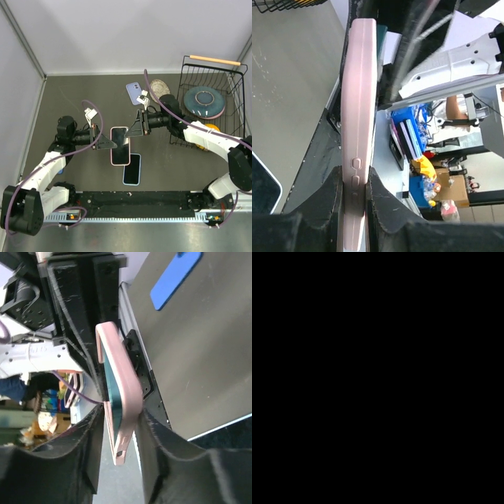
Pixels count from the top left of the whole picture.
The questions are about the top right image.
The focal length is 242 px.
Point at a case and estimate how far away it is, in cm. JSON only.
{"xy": [359, 86], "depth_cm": 8.3}
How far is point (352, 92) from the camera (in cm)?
8.3
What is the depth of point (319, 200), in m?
0.093
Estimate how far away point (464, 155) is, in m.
5.557
